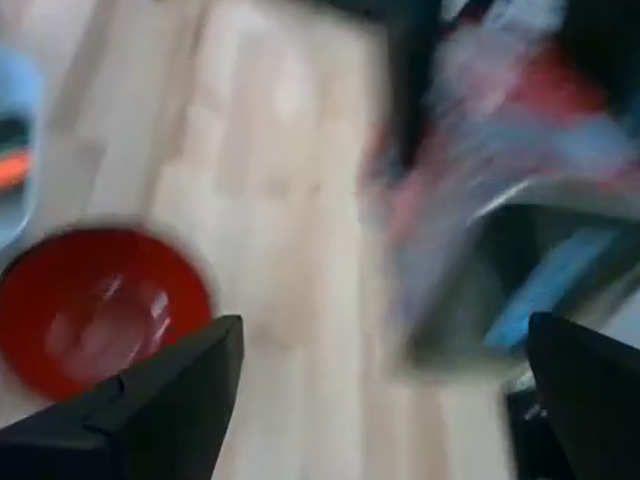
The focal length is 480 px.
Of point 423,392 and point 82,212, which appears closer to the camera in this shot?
point 82,212

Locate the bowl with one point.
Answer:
(99, 311)

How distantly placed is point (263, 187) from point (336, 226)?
7.3 cm

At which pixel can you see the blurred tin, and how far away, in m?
(515, 201), 0.087 m

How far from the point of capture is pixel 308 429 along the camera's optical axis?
1.104 feet

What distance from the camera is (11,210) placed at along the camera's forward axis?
0.33 meters

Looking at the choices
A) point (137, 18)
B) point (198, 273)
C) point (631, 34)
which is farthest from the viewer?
point (137, 18)

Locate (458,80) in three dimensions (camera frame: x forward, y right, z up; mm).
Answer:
(112, 33, 38)

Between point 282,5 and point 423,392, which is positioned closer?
point 423,392

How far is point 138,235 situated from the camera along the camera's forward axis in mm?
302

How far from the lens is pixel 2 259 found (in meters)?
0.32

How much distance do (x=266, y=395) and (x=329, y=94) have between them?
31.3 cm

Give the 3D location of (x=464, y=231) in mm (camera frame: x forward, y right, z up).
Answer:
(95, 29, 2)

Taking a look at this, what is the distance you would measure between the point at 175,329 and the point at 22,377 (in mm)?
84

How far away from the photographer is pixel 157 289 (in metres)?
0.31

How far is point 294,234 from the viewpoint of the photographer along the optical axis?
40.7cm

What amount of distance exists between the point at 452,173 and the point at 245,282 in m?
0.28

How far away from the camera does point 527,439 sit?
39.4 centimetres

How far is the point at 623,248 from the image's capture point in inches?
3.66
